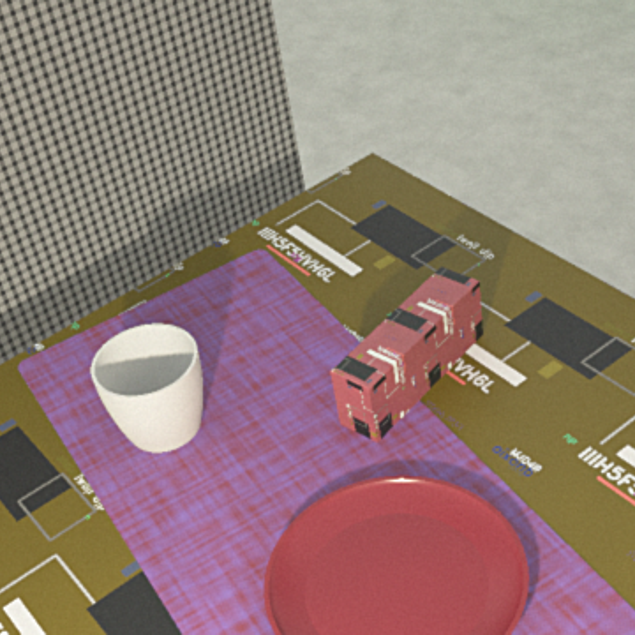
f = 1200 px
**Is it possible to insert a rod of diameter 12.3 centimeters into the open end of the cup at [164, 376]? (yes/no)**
no

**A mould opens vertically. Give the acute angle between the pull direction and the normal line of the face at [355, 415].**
~90 degrees

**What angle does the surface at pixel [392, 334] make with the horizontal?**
~0 degrees

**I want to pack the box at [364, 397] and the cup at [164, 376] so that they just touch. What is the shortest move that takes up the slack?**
~8.9 centimeters

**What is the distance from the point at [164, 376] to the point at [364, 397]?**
~15.7 centimeters

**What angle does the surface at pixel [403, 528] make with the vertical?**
~90 degrees

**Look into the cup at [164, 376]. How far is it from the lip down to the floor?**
~5.6 centimeters

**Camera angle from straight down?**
~50 degrees

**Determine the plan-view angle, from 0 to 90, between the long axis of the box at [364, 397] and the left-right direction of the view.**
~50 degrees

